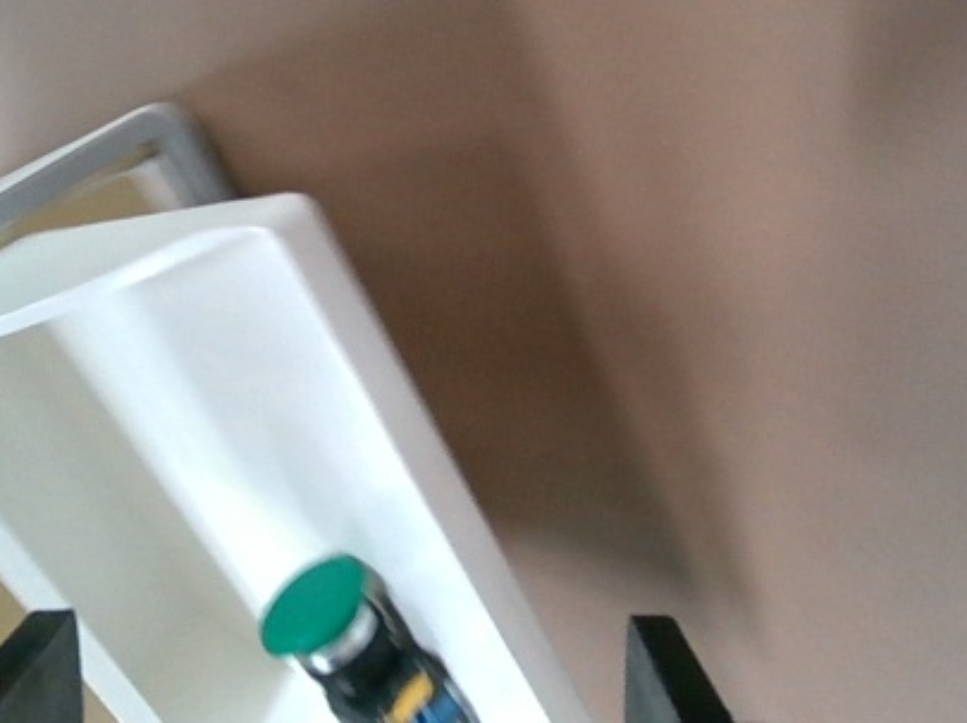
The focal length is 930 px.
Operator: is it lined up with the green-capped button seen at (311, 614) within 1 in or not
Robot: No
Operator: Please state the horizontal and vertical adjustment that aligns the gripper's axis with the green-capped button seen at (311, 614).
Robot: 0.9 in to the left and 1.9 in down
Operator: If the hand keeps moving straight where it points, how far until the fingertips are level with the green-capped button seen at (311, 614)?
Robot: Roughly 5.4 in
